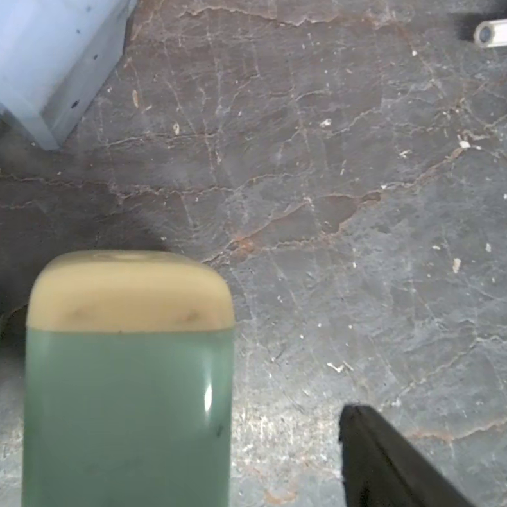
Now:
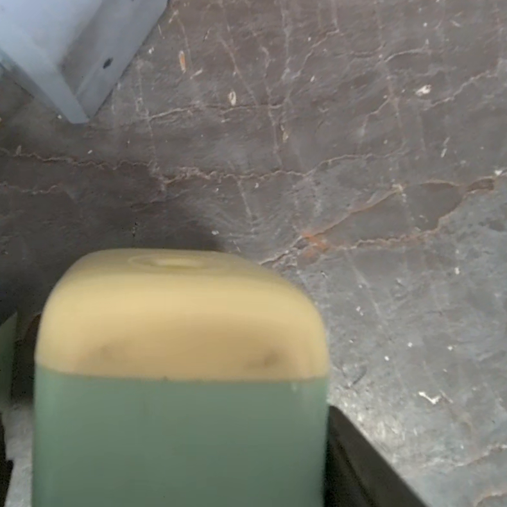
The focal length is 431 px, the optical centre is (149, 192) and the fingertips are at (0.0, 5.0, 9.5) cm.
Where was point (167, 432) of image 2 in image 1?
[122, 369]
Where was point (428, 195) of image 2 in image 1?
[331, 205]
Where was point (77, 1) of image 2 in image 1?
[55, 69]
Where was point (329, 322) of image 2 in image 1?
[256, 309]
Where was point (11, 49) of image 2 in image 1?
[7, 102]
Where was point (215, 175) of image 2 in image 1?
[163, 191]
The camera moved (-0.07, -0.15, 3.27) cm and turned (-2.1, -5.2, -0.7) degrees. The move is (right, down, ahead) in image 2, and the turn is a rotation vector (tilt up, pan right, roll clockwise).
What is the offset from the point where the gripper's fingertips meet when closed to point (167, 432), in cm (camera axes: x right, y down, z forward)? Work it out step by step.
In image 1: (122, 369)
Lens distortion: small
Without the rotation = (122, 369) rotated by (2.1, 5.2, 0.7) degrees = (159, 350)
Shift in y = 350 - 432 = -82 px
Pixels from centre = 350 - 192 = 158 px
Depth = (focal length * move down - pixels from centre * move ahead) / shift = (431 * (-0.15) - 158 * 3.27) / (-82) = (-64.65 - 516.66) / (-82) = -581.31 / (-82) = 7.1 cm
Right of the camera ≈ 0.3 cm
Down from the camera ≈ 3.7 cm
Offset = (right, down, depth) - fingertips = (0.3, 3.7, 7.1) - (0.0, 5.0, 9.5) = (0.3, -1.3, -2.4) cm
If I closed now, would that point be between the fingertips? no
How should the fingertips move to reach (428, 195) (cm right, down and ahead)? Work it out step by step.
In image 1: (331, 205)
Lens distortion: small
Without the rotation = (331, 205) rotated by (2.1, 5.2, 0.7) degrees = (379, 192)
Shift in x = 379 - 428 = -49 px
Pixels from centre = 379 - 149 = 230 px
Depth = (focal length * move right - pixels from centre * move ahead) / shift = (431 * (-0.07) - 230 * 3.27) / (-49) = (-30.17 - 752.1) / (-49) = -782.27 / (-49) = 16.0 cm
Right of the camera = (x - centre x) * depth / focal length = (428 - 149) * 16.0 / 431 = 10.4 cm
Down from the camera = (y - centre y) * depth / focal length = (195 - 192) * 16.0 / 431 = 0.1 cm
Offset = (right, down, depth) - fingertips = (10.4, 0.1, 16.0) - (0.0, 5.0, 9.5) = (10.4, -4.9, 6.5) cm
If I closed now, would that point be between the fingertips? no
